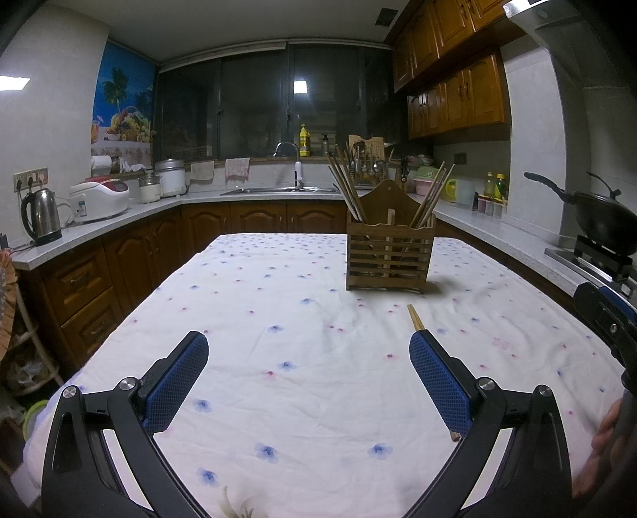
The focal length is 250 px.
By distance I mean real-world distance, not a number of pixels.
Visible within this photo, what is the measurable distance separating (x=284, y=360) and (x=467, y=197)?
1.305 meters

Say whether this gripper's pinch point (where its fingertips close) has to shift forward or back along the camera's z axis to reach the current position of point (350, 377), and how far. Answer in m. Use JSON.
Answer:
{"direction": "forward", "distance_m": 0.096}

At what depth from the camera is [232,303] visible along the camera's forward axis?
14.10 inches

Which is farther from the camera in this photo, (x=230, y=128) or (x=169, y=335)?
(x=230, y=128)

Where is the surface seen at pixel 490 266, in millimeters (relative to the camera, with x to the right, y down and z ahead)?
(451, 11, 481)

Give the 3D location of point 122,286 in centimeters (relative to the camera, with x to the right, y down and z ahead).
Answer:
(-84.6, 11.3, 89.4)

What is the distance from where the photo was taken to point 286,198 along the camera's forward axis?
1383 millimetres

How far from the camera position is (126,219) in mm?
910

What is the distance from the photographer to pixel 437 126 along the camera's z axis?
4.183ft

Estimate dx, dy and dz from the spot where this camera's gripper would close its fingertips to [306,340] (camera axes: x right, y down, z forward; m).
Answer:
(0.000, 0.059, 0.154)

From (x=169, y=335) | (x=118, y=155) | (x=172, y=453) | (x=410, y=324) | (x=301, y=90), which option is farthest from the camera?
(x=301, y=90)

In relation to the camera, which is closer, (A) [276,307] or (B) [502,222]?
(A) [276,307]

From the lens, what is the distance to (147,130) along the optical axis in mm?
1703

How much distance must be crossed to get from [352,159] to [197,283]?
1.546 m

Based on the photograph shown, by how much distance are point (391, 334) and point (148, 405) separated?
28.8 cm

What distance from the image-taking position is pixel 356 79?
5.590 feet

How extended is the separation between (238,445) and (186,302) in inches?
10.08

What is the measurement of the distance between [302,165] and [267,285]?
1604mm

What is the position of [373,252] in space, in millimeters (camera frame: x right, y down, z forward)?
(106, -15, 380)

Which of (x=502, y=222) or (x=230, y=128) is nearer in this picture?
(x=502, y=222)

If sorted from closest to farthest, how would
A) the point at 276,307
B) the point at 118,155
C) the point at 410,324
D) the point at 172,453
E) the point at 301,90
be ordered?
the point at 172,453 → the point at 410,324 → the point at 276,307 → the point at 118,155 → the point at 301,90

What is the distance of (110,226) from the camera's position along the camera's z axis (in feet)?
2.622

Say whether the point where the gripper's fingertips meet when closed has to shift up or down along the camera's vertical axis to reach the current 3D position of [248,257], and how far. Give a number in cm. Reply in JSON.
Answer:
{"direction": "up", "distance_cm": 4.5}

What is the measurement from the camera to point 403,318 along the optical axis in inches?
12.64

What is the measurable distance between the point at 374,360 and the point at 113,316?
3.594ft

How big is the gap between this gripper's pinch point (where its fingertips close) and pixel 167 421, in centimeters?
8.6

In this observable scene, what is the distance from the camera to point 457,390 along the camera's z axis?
0.063 m
